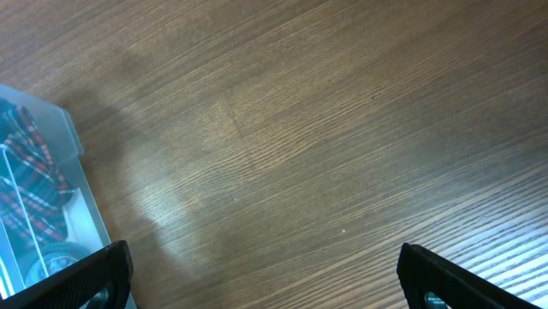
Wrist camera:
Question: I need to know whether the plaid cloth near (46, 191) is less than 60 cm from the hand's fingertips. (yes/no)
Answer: yes

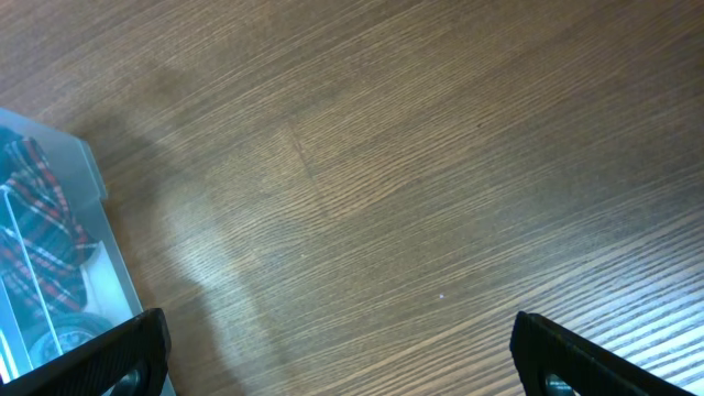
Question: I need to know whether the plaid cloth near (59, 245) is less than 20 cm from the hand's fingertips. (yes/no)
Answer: no

